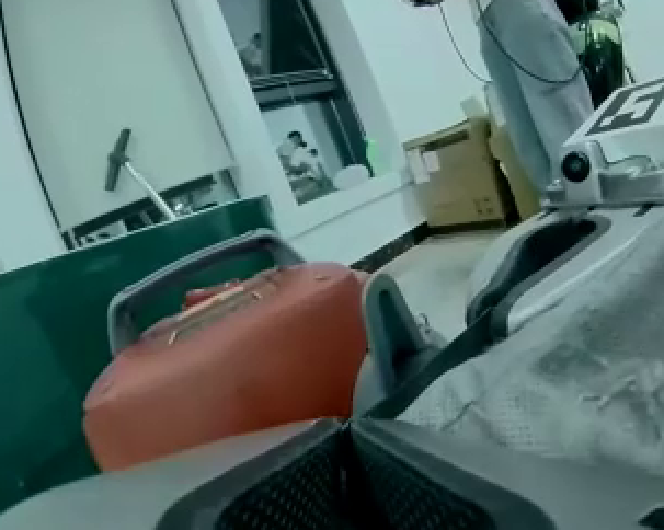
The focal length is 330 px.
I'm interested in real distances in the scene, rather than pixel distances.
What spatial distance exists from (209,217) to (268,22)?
5.504 feet

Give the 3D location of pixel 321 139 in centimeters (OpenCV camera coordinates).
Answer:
(-6.7, -75.8, 191.4)

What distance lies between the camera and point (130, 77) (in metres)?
1.199

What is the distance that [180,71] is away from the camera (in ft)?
4.324

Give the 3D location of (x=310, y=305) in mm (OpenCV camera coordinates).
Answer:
(-10, 18, 143)

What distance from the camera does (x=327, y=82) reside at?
1872 millimetres

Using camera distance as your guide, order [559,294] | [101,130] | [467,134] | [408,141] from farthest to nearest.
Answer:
[408,141]
[467,134]
[101,130]
[559,294]

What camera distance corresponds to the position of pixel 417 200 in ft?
5.956

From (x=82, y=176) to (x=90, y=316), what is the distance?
974mm

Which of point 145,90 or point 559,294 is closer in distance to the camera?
point 559,294

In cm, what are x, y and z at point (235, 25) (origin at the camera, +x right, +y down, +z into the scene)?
(-53.7, -132.4, 155.6)

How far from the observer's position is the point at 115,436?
119mm

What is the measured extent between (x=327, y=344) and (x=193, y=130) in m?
1.508

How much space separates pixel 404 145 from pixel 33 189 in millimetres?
1662

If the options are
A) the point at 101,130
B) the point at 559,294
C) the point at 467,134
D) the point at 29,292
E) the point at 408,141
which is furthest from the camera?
the point at 408,141

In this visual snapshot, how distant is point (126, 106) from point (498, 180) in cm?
167.1

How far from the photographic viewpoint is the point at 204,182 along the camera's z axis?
142.2 cm

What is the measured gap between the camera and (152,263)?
21.83 inches

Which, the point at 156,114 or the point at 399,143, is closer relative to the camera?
the point at 156,114

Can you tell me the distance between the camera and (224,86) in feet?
4.292

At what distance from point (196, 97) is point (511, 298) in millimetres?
1623

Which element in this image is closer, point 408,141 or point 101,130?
point 101,130

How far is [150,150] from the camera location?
4.136 ft
